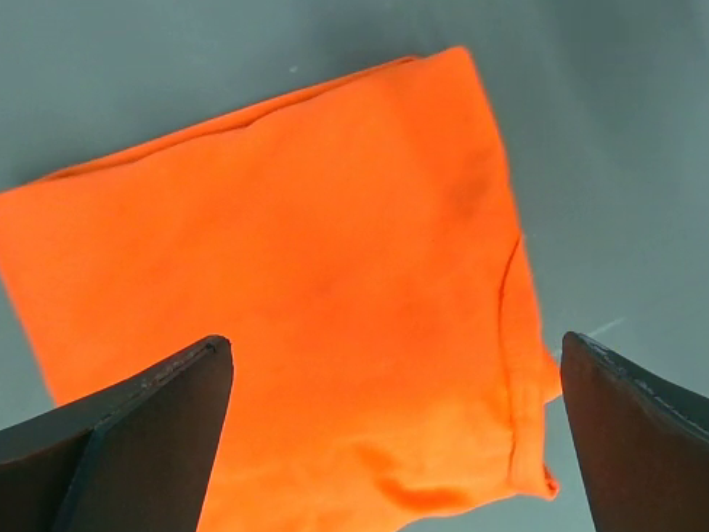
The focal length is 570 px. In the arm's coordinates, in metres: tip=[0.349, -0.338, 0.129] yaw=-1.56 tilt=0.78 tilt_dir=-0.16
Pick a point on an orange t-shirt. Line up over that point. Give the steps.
Orange t-shirt: at (282, 304)
Spot straight below the gripper: (362, 301)
Error right in the picture ≈ -0.032 m
Error up in the picture ≈ -0.001 m
Picture right, in the arm's axes = (cos(yaw), sin(yaw)) = (cos(-1.56), sin(-1.56)) = (0.011, -1.000)
Picture up, in the arm's axes = (-sin(yaw), cos(yaw)) = (1.000, 0.011)
Move = error right × picture right + error up × picture up = -0.032 × (0.011, -1.000) + (-0.001) × (1.000, 0.011) = (-0.001, 0.032) m
Goal = tip + move = (0.349, -0.338) + (-0.001, 0.032) = (0.348, -0.306) m
Length of the move = √((-0.001)² + 0.032²) = 0.032 m
Already lined up (within 0.02 m)? 0.032 ≥ 0.02, so no
